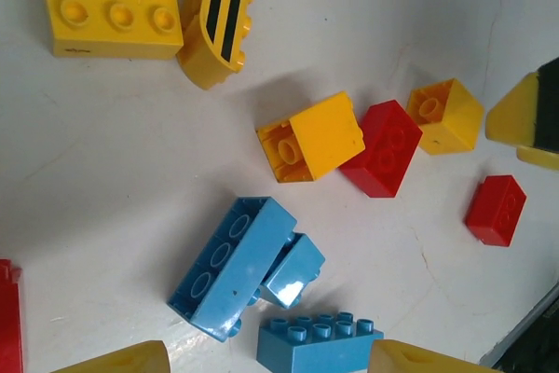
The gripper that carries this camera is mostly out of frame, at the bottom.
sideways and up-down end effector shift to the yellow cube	20 millimeters right, then 34 millimeters up
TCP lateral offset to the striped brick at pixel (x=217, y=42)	20 millimeters left
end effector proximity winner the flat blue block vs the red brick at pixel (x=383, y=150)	The flat blue block
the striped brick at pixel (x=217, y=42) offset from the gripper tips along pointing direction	93 millimeters
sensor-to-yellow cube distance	171 millimeters
